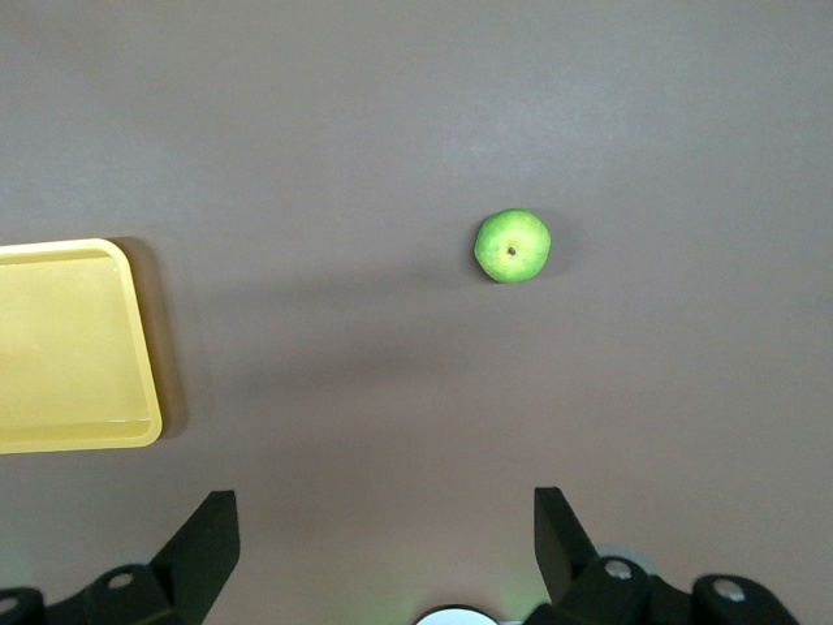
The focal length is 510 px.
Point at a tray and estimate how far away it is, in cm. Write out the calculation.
Location: (78, 440)
Edge pixels: (71, 241), (82, 449)
Size in the image = sqrt((82 - 71)**2 + (449 - 241)**2) = 208 px
Physical size ~ 26.5 cm
Distance from the camera = focal length * physical size / size in the image = 510 * 26.5 / 208 = 65.0 cm
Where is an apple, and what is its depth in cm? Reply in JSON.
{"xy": [512, 246], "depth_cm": 50.8}
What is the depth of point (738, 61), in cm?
51.2
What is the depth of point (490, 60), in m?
0.529
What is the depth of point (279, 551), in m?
0.693
